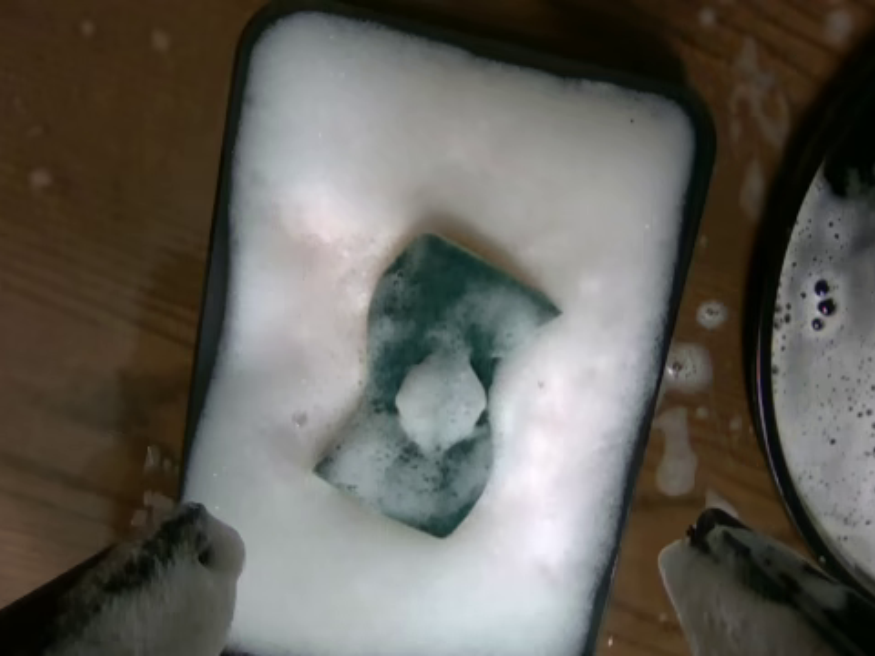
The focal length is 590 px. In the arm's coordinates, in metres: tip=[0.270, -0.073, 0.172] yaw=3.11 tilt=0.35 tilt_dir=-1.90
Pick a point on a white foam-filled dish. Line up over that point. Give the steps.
White foam-filled dish: pixel (407, 137)
Where the gripper would land: (411, 365)
Error right in the picture ≈ -0.002 m
Error up in the picture ≈ 0.091 m
Picture right, in the arm's axes = (cos(yaw), sin(yaw)) = (cos(3.11), sin(3.11)) = (-1.000, 0.032)
Picture up, in the arm's axes = (-sin(yaw), cos(yaw)) = (-0.032, -1.000)
Move = error right · picture right + error up · picture up = -0.002 · (-1.000, 0.032) + 0.091 · (-0.032, -1.000) = (-0.001, -0.091) m
New position = tip + move = (0.270, -0.073) + (-0.001, -0.091) = (0.269, -0.164) m
Distance to move = √((-0.001)² + (-0.091)²) = 0.091 m
Lined up before moving (within 0.02 m)? 0.091 ≥ 0.02, so no
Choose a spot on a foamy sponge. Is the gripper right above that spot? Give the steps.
Foamy sponge: pixel (456, 312)
Where the gripper would land: (411, 365)
Error right in the picture ≈ 0.018 m
Error up in the picture ≈ 0.022 m
Picture right, in the arm's axes = (cos(yaw), sin(yaw)) = (cos(3.11), sin(3.11)) = (-1.000, 0.032)
Picture up, in the arm's axes = (-sin(yaw), cos(yaw)) = (-0.032, -1.000)
Move = error right · picture right + error up · picture up = 0.018 · (-1.000, 0.032) + 0.022 · (-0.032, -1.000) = (-0.019, -0.021) m
New position = tip + move = (0.270, -0.073) + (-0.019, -0.021) = (0.251, -0.094) m
Distance to move = √((-0.019)² + (-0.021)²) = 0.028 m
Lined up (within 0.02 m)? 0.028 ≥ 0.02, so no
